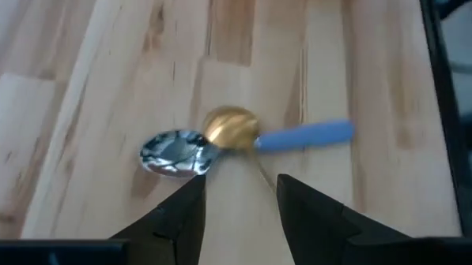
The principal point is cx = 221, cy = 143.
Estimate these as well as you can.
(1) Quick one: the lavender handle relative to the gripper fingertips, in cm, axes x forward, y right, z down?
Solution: (7.7, 5.2, -2.3)
